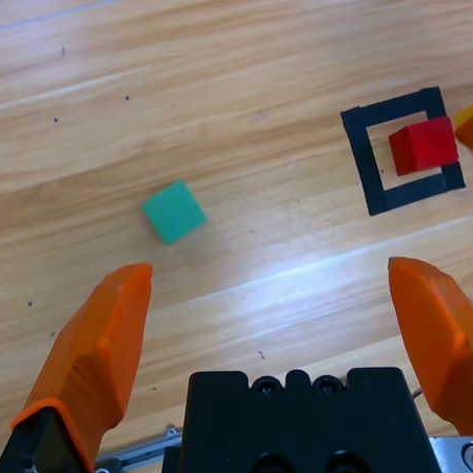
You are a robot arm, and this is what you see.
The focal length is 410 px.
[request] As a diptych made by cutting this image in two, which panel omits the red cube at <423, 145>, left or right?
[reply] Left.
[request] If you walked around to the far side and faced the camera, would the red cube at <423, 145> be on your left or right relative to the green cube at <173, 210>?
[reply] Left.
